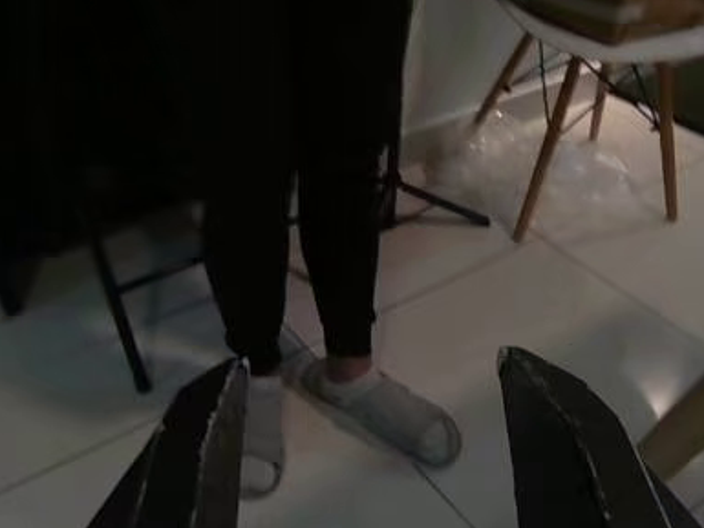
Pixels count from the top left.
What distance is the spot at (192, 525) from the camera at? 7.5 centimeters.
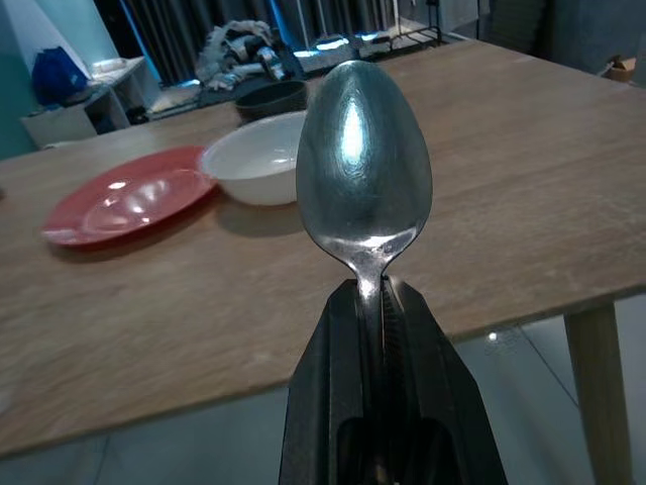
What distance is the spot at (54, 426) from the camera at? 25.0 centimeters.
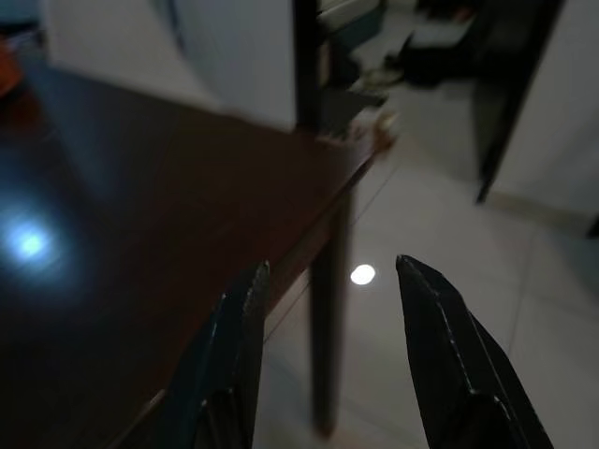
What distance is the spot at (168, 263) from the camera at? 28.0 centimeters.
